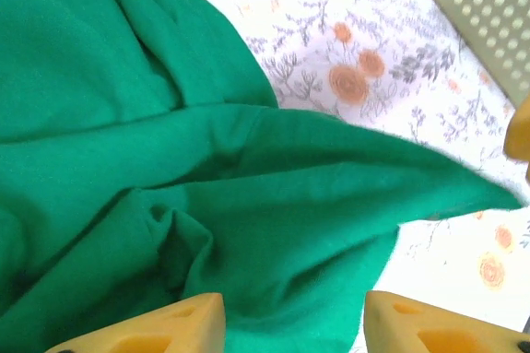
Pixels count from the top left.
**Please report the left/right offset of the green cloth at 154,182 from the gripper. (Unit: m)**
For the green cloth at 154,182: 0.059 m to the left.

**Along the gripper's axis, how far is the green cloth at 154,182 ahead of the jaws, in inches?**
Still 2.6 in.

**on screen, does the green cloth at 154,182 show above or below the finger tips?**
The green cloth at 154,182 appears above the finger tips in the picture.

